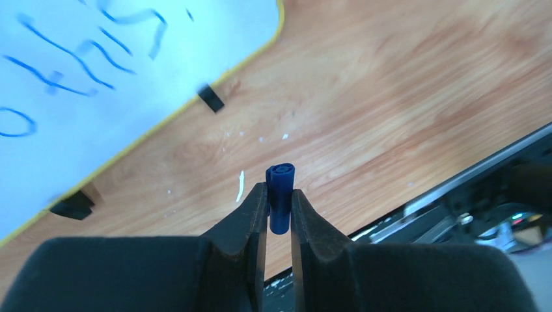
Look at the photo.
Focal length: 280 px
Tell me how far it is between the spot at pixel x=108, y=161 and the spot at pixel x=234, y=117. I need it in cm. 12.2 cm
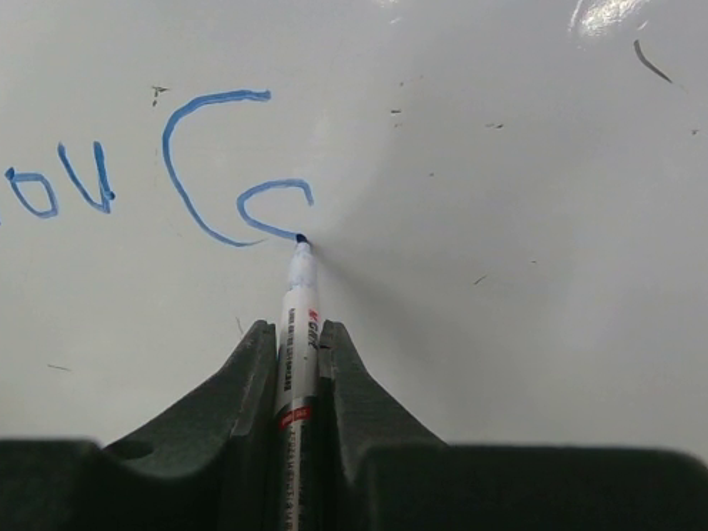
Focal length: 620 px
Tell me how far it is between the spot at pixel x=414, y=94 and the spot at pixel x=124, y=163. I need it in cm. 9.6 cm
